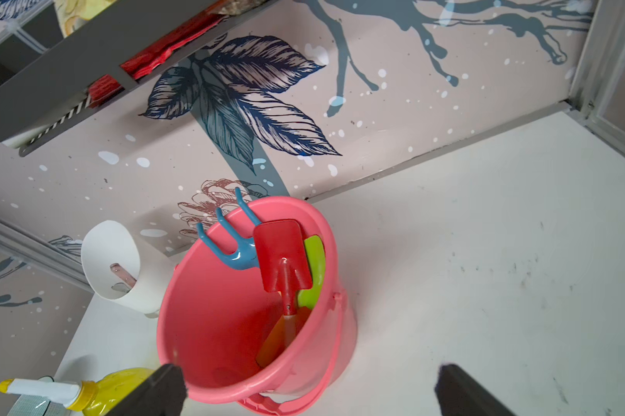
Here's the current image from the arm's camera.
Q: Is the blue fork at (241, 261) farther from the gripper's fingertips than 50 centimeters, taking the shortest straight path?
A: no
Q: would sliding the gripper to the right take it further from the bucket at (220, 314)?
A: yes
